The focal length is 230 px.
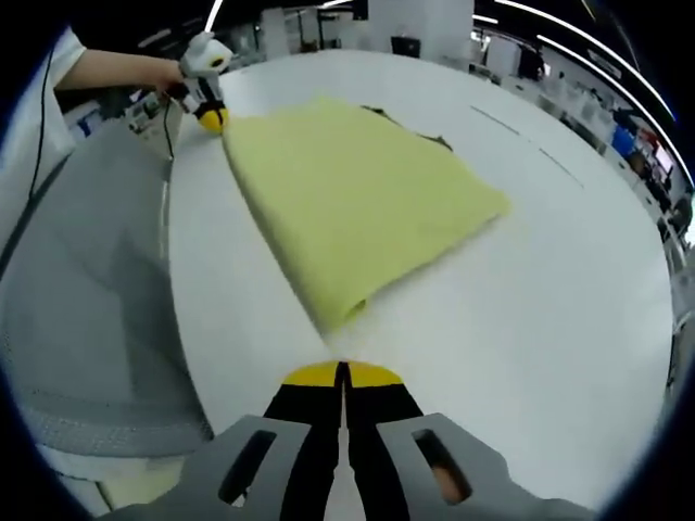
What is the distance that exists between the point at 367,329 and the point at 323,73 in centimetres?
77.3

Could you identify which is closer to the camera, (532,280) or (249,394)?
(249,394)

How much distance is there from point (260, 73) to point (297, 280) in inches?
43.75

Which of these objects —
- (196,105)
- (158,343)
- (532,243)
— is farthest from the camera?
(196,105)

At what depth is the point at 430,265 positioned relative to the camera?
0.149m

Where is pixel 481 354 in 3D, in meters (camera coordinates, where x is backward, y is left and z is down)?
(-0.113, -0.083, 0.056)

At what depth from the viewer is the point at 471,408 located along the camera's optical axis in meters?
0.096

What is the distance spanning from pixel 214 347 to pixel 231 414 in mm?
44

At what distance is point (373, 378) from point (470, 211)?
147 millimetres

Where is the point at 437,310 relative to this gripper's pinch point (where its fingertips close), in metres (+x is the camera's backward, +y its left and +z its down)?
(-0.004, -0.046, -0.025)

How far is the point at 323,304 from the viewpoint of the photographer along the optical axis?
0.136m

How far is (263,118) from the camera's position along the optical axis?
1.038 ft

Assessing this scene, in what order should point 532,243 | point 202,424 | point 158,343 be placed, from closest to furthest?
point 202,424 < point 158,343 < point 532,243

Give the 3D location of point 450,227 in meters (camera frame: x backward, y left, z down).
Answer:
(-0.159, -0.080, -0.026)

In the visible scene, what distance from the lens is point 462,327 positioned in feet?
0.407

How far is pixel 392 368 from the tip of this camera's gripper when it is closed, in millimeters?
20

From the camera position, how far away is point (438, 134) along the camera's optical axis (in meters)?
0.262

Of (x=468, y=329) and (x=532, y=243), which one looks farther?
(x=532, y=243)

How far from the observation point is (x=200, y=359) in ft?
0.389

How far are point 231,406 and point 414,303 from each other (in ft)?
0.418

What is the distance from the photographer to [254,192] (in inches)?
7.93

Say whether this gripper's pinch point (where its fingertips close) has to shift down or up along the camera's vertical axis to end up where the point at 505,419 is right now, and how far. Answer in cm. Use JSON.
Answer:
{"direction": "down", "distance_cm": 3.9}

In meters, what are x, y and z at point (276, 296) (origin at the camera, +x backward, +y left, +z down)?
(-0.143, 0.043, 0.023)

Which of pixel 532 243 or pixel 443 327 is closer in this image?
pixel 443 327

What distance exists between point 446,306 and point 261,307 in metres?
0.117

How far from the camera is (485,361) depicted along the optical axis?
0.110 m

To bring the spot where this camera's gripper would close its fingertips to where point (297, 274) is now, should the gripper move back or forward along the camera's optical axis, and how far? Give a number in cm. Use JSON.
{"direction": "forward", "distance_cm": 2.2}
